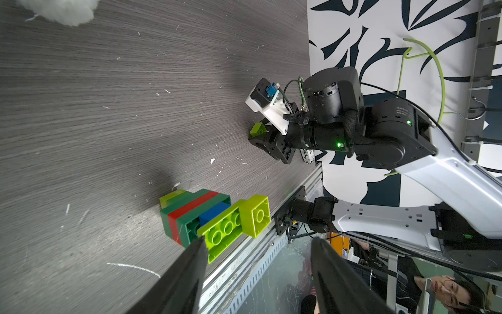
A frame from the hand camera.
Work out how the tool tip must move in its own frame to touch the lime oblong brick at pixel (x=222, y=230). Left by 3.4 cm; down by 6.0 cm; forward by 6.3 cm
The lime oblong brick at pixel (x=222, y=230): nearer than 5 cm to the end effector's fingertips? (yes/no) No
